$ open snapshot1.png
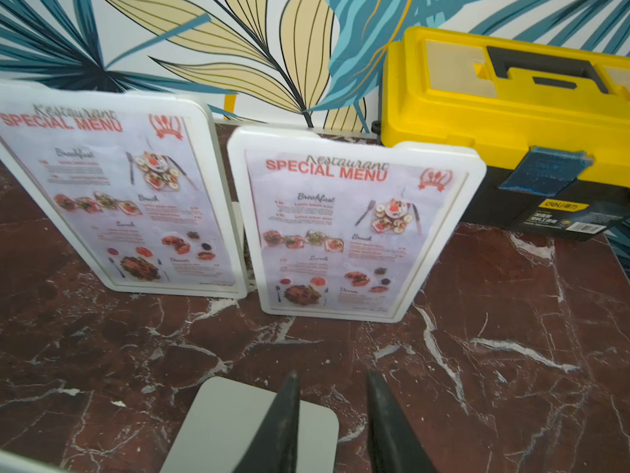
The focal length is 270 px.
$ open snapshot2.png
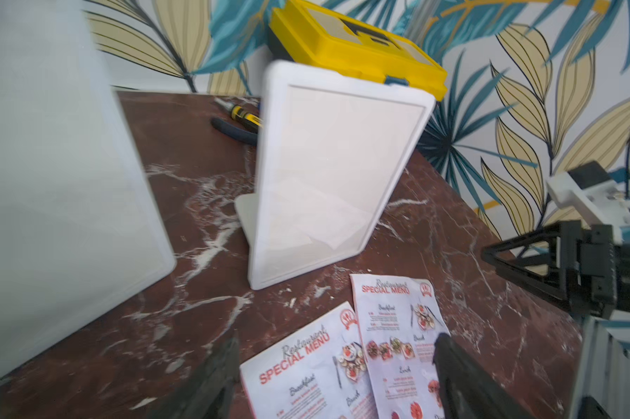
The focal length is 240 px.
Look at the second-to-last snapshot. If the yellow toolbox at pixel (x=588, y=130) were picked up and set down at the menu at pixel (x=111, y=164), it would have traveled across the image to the left.
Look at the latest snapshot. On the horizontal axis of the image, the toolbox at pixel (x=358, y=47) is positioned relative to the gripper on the right.
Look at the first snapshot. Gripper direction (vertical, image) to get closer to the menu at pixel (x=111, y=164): up.
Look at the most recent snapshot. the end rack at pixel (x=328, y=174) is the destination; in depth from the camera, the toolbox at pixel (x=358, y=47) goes closer
